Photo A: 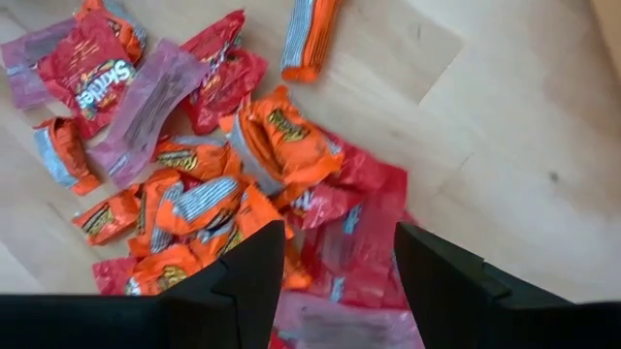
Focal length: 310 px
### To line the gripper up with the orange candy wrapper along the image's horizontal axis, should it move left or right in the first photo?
left

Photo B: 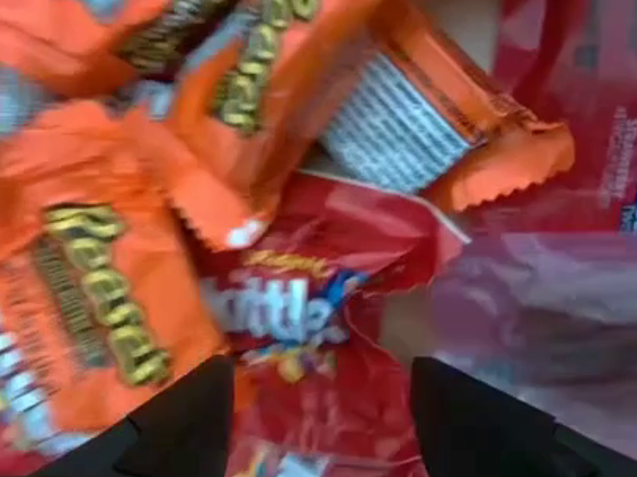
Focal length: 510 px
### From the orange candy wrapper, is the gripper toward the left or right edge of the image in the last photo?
right

